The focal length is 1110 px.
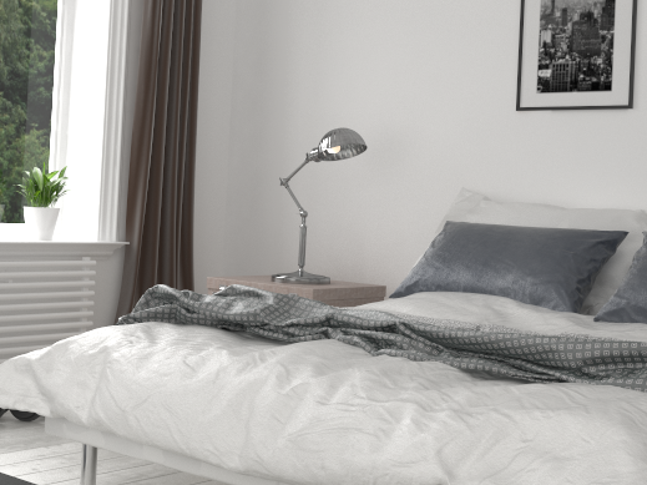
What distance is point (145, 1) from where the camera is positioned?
5400 mm

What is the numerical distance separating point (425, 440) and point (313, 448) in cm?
29

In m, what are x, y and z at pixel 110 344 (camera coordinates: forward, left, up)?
(3.13, 0.60, -0.28)

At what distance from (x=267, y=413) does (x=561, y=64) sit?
2.64 m

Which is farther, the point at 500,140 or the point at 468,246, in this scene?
the point at 500,140

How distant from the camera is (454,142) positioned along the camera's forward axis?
16.6ft

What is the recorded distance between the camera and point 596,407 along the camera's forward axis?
229 centimetres

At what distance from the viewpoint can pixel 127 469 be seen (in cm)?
374

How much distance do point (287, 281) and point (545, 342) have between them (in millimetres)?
2379

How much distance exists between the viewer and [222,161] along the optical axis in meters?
5.99

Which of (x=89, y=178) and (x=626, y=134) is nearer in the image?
(x=626, y=134)

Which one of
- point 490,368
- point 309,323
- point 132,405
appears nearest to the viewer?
point 490,368

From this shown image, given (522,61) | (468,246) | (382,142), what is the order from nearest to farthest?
1. (468,246)
2. (522,61)
3. (382,142)

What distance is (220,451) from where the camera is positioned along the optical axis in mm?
2681

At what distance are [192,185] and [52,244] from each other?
87cm

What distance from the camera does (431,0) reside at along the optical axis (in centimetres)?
515

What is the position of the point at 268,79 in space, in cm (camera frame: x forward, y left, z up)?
(583, 29, 87)

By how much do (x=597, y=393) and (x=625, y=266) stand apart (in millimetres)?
1875

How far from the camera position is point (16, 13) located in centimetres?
537

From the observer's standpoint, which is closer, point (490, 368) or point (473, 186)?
point (490, 368)

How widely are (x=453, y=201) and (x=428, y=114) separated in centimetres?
44

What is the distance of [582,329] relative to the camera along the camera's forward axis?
12.0ft

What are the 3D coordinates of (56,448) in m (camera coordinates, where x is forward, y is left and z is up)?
(4.00, 0.95, -0.73)
